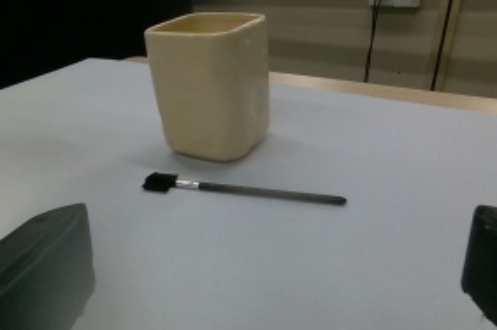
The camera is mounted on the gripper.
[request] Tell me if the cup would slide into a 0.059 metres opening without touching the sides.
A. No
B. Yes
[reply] A
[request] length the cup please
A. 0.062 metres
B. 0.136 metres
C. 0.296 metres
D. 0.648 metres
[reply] B
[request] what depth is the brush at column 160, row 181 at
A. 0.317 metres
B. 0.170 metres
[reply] A
